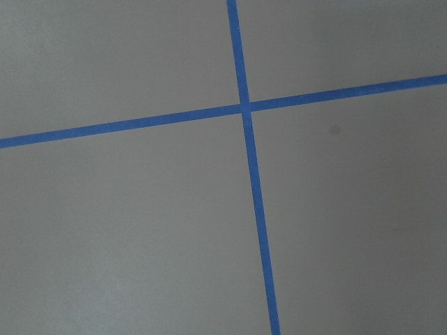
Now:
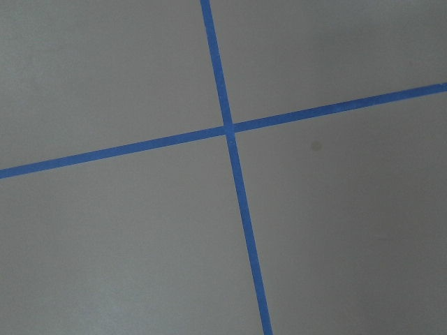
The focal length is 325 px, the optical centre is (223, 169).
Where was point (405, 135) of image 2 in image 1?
[428, 123]
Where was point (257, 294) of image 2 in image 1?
[265, 280]
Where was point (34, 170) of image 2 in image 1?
[39, 141]
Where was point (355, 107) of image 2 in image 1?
[378, 91]
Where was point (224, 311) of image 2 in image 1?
[230, 296]
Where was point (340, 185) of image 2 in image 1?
[357, 172]
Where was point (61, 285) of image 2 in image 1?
[62, 262]
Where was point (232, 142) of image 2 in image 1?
[248, 122]
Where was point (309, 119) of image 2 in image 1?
[329, 101]
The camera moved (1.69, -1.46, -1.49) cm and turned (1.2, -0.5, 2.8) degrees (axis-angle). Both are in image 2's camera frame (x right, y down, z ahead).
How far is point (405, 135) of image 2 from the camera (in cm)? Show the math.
Match in image 1: (428, 123)
Lens distortion: small
Without the rotation = (428, 123) rotated by (-1.2, 0.5, -2.8) degrees = (429, 120)
Disparity in x = 429 - 405 = 24 px
Pixels from centre = 429 - 223 = 206 px
Depth = (focal length · move right - pixels from centre · move ahead) / disparity = (325 · 1.69 - 206 · (-1.49)) / 24 = (549.25 - (-306.94)) / 24 = 856.19 / 24 = 35.7 cm
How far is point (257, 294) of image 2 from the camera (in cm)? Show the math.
Match in image 1: (265, 280)
Lens distortion: small
Without the rotation = (265, 280) rotated by (-1.2, 0.5, -2.8) degrees = (274, 286)
Disparity in x = 274 - 257 = 17 px
Pixels from centre = 274 - 223 = 51 px
Depth = (focal length · move right - pixels from centre · move ahead) / disparity = (325 · 1.69 - 51 · (-1.49)) / 17 = (549.25 - (-75.99)) / 17 = 625.24 / 17 = 36.8 cm
